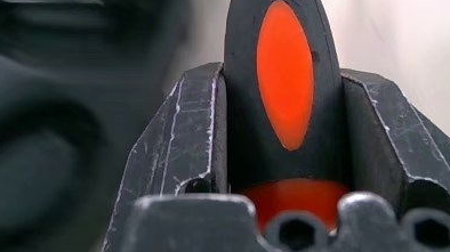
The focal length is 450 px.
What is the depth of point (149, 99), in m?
0.154
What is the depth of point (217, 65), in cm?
8.9
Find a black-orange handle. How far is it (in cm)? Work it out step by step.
Location: (287, 120)
Endpoints: (225, 56), (335, 52)
Span in the image = √((335 − 225)² + (56 − 52)²) = 110 px
Real span ≈ 2.1 cm
Depth = focal length × real span / span in the image = 450 × 2.1 / 110 = 8.6 cm
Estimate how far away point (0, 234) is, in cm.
13.6
